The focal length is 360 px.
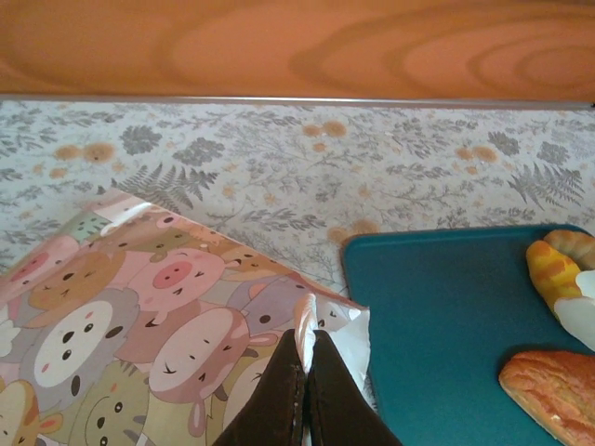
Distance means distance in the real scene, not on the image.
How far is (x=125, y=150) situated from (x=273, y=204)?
0.23 m

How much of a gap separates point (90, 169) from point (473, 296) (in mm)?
521

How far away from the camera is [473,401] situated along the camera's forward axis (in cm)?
36.9

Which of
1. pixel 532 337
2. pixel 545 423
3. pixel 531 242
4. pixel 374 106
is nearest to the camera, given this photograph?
pixel 545 423

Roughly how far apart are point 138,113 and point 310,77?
293 millimetres

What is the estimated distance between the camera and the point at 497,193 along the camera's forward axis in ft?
1.83

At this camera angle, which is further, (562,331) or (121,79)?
(121,79)

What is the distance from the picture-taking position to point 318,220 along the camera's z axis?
1.591 ft

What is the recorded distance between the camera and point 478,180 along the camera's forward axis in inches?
22.46

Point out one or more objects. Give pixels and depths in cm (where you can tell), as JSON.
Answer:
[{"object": "floral bench", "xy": [279, 167], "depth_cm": 53.2}, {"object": "small white paper bag", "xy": [167, 325]}]

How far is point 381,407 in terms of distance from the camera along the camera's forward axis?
1.164 feet

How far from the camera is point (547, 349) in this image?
16.20 inches

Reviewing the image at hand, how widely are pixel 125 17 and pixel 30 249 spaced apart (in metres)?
0.34

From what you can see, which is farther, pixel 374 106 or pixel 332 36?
pixel 374 106

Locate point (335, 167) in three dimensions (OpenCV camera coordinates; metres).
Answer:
(0.056, -0.082, 0.547)

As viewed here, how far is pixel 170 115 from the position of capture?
0.57m

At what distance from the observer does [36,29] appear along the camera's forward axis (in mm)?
506

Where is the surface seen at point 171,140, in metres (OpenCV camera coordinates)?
(-0.187, -0.120, 0.535)
